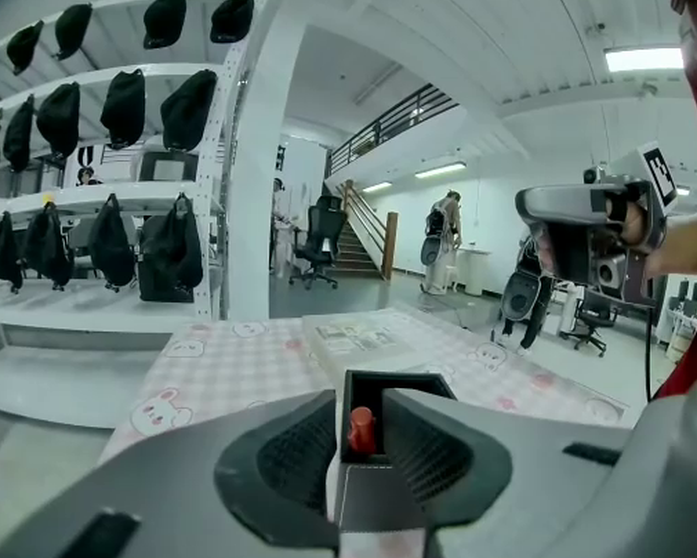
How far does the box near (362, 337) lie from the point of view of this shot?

~0.43m.

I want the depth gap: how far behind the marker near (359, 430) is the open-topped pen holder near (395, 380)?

~0.08m.

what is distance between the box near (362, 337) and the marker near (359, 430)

~0.34m.

